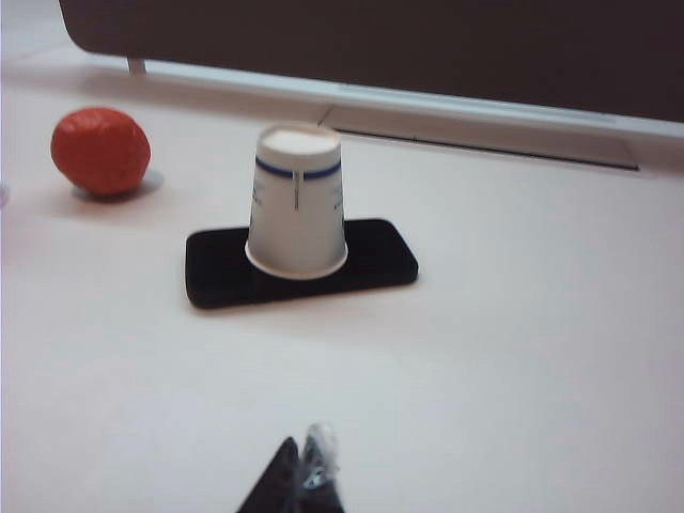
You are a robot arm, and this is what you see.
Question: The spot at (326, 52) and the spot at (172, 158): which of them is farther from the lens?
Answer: spot at (326, 52)

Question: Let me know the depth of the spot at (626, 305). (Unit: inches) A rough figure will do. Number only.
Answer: 14

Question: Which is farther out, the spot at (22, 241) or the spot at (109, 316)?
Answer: spot at (22, 241)

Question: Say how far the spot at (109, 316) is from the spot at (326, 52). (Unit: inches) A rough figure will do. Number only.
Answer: 19

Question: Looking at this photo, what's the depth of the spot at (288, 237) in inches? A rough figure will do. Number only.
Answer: 12

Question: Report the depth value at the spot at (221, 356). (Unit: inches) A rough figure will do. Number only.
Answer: 11

